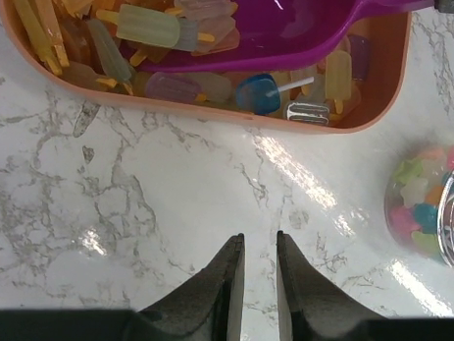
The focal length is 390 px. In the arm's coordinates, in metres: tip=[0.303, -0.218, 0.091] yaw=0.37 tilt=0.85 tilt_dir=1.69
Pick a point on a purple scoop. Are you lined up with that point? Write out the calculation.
Purple scoop: pixel (298, 5)
Spot straight below the gripper: (222, 219)
Gap right in the image: about 0.029 m
Gap up in the image: about 0.108 m
Image right, in the arm's axes = (cos(yaw), sin(yaw)) = (cos(0.37), sin(0.37)) = (0.932, 0.362)
Image up, in the arm's axes = (-sin(yaw), cos(yaw)) = (-0.362, 0.932)
Move = gap right * image right + gap up * image up = 0.029 * (0.932, 0.362) + 0.108 * (-0.362, 0.932) = (-0.012, 0.111) m
Goal = tip + move = (0.303, -0.218) + (-0.012, 0.111) = (0.291, -0.107) m
Length of the move = sqrt((-0.012)^2 + 0.111^2) = 0.112 m
Lined up (within 0.02 m)? 0.112 >= 0.02, so no
